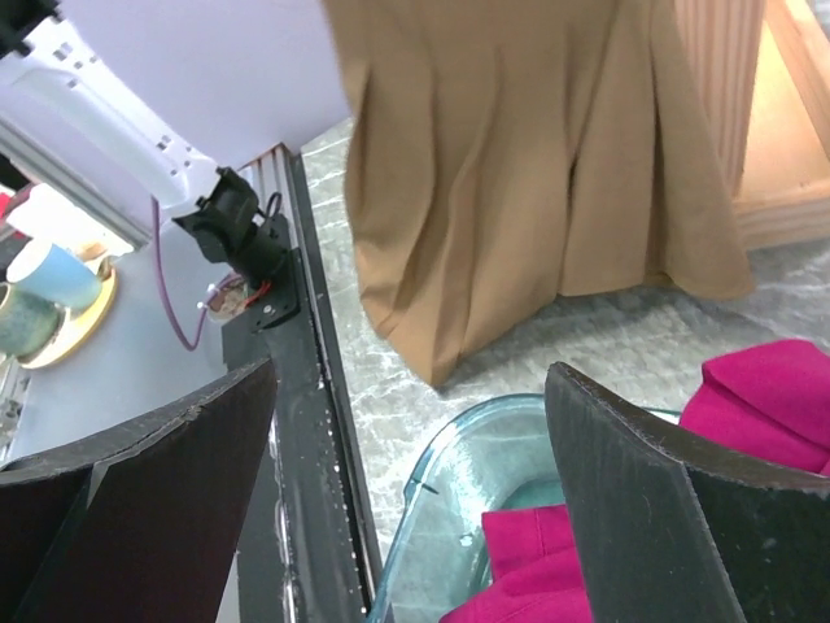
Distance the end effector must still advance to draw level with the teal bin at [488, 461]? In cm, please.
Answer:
6.8 cm
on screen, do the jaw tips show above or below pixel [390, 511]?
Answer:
above
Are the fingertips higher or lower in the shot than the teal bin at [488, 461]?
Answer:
higher
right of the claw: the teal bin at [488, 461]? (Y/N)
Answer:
Y
